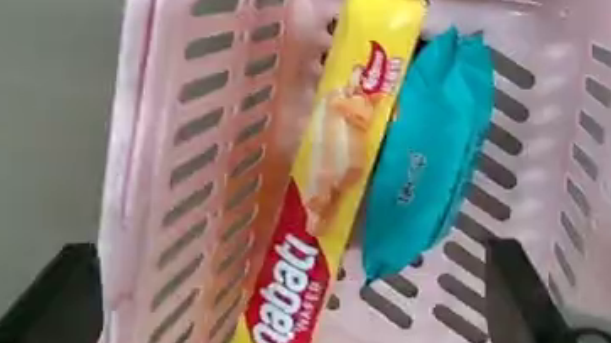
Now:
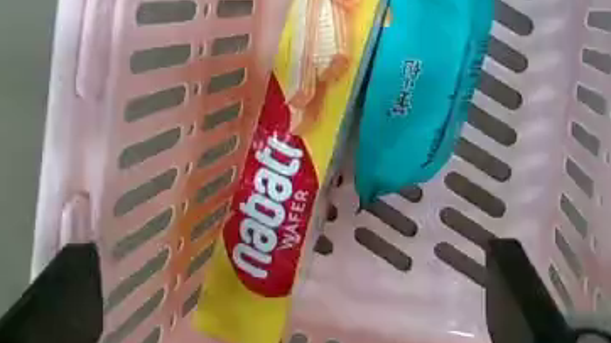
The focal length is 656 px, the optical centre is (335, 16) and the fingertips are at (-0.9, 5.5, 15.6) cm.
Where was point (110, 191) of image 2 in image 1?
[149, 292]
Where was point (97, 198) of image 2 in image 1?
[138, 300]
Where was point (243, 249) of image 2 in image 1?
[263, 328]
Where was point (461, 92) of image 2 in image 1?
[460, 184]
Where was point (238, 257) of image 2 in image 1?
[258, 335]
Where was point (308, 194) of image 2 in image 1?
[321, 285]
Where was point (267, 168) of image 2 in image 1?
[285, 261]
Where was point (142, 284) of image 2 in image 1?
out of view
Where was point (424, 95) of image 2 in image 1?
[427, 187]
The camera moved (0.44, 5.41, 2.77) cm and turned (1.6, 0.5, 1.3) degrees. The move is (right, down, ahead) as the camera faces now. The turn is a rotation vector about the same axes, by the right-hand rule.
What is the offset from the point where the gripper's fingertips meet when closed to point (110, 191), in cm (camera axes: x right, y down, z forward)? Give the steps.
Match in image 1: (149, 292)
Lens distortion: small
Without the rotation = (149, 292) rotated by (-1.6, -0.5, -1.3) degrees = (147, 319)
Shift in y = 319 - 191 = 128 px
Pixels from centre = 319 - 16 = 303 px
Depth = (focal length · move down - pixels from centre · move ahead) / shift = (656 · 5.41 - 303 · 2.77) / 128 = (3548.96 - 839.31) / 128 = 2709.65 / 128 = 21.2 cm
Right of the camera = (x - centre x) · depth / focal length = (110 - 335) · 21.2 / 656 = -7.3 cm
Down from the camera = (y - centre y) · depth / focal length = (191 - 16) · 21.2 / 656 = 5.7 cm
Offset = (right, down, depth) - fingertips = (-7.3, 5.7, 21.2) - (-0.9, 5.5, 15.6) = (-6.4, 0.2, 5.6) cm
If I closed now, would that point be between the fingertips? no
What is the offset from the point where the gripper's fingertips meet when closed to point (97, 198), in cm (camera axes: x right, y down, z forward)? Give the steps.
Match in image 1: (138, 300)
Lens distortion: small
Without the rotation = (138, 300) rotated by (-1.6, -0.5, -1.3) degrees = (136, 327)
Shift in y = 327 - 198 = 129 px
Pixels from centre = 327 - 16 = 311 px
Depth = (focal length · move down - pixels from centre · move ahead) / shift = (656 · 5.41 - 311 · 2.77) / 129 = (3548.96 - 861.47) / 129 = 2687.49 / 129 = 20.8 cm
Right of the camera = (x - centre x) · depth / focal length = (97 - 335) · 20.8 / 656 = -7.5 cm
Down from the camera = (y - centre y) · depth / focal length = (198 - 16) · 20.8 / 656 = 5.8 cm
Offset = (right, down, depth) - fingertips = (-7.5, 5.8, 20.8) - (-0.9, 5.5, 15.6) = (-6.6, 0.3, 5.2) cm
If I closed now, would that point be between the fingertips? no
